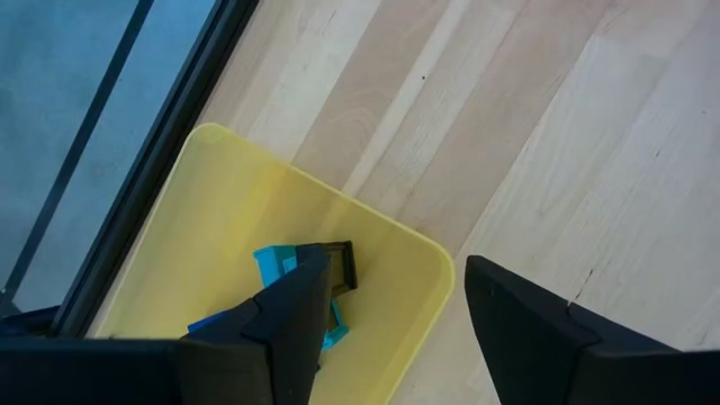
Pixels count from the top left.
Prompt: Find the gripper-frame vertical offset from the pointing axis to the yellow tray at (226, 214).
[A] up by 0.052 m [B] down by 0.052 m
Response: [B]

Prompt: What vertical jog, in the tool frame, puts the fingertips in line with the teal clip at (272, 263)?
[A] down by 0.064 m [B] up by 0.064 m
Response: [A]

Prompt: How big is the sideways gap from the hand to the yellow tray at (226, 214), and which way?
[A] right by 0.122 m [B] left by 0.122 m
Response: [B]

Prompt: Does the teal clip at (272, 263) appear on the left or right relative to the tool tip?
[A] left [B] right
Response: [A]

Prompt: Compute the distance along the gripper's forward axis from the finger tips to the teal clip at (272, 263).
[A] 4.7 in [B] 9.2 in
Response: [A]

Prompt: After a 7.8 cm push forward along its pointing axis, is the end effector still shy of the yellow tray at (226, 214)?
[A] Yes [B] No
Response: [A]

